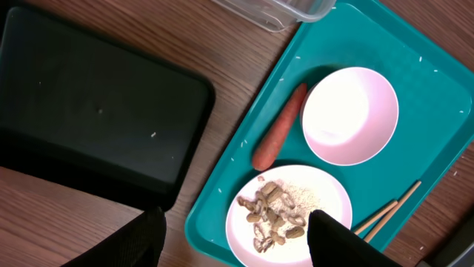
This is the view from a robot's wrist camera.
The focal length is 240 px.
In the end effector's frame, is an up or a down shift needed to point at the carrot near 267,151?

down

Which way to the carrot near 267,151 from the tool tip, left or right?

right

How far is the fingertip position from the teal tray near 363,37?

31.7 centimetres

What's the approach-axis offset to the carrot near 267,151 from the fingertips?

20.1 centimetres

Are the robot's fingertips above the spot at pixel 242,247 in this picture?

yes

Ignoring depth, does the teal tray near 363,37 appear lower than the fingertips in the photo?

no

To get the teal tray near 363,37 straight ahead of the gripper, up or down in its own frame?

up

